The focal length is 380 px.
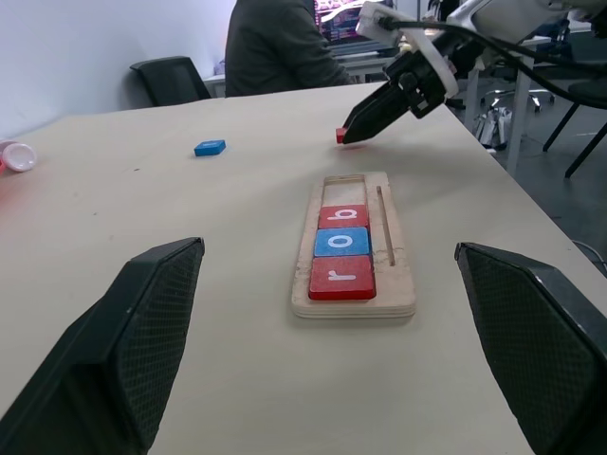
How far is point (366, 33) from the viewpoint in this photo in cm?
30.2

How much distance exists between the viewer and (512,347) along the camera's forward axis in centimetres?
7.5

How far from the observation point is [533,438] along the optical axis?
6.9 cm

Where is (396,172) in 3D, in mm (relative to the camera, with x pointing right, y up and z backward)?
(75, 46, -303)

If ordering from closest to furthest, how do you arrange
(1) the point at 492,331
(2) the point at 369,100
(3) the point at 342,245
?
1. (1) the point at 492,331
2. (3) the point at 342,245
3. (2) the point at 369,100

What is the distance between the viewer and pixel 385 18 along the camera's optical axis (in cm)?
28.9

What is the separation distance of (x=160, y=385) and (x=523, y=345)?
71mm

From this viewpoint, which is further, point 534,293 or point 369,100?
point 369,100

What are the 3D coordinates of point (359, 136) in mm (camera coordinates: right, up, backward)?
(54, 91, -363)

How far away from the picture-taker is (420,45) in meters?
0.300

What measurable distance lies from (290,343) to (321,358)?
0.017m

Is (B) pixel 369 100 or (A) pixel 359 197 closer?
(A) pixel 359 197

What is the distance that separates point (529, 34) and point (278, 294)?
0.282 metres

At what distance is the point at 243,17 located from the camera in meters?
0.985

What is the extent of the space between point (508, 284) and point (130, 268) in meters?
0.077

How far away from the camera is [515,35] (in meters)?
0.286

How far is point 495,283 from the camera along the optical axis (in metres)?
0.083

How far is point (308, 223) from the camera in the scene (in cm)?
24.4

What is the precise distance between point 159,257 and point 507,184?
0.872 ft

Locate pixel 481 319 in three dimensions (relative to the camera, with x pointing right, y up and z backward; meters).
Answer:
(0.043, -0.022, -0.090)

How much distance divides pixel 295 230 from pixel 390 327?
10.4 centimetres

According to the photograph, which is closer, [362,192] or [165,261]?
[165,261]

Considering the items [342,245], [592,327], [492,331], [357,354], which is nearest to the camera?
[592,327]
